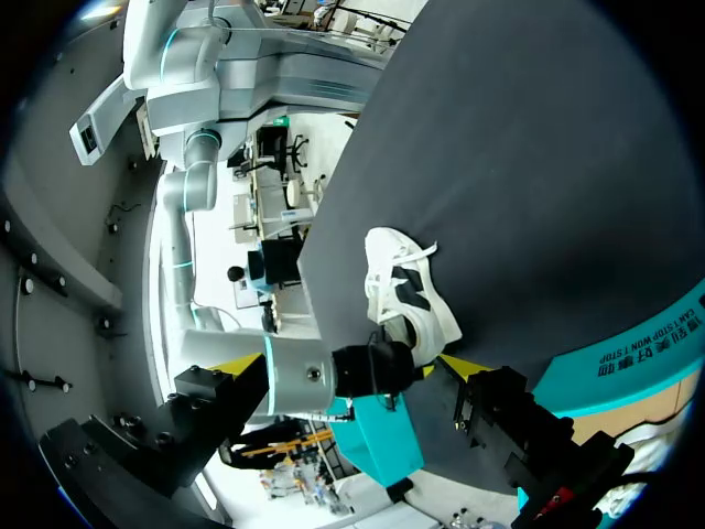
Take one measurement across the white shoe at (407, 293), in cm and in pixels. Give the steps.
Actual span ~ 12.2 cm
Endpoints: (368, 305), (433, 287)
Apparent span = sqrt((433 - 368)**2 + (305 - 287)**2) = 67 px
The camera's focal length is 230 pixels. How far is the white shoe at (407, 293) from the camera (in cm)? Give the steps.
Distance from the camera = focal length * actual span / apparent span = 230 * 12.2 / 67 = 41.9 cm
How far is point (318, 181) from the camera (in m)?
2.83
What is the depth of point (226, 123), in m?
0.57
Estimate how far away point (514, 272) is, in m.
0.27
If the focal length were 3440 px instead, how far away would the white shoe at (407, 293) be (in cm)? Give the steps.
Distance from the camera = focal length * actual span / apparent span = 3440 * 12.2 / 67 = 626.4 cm
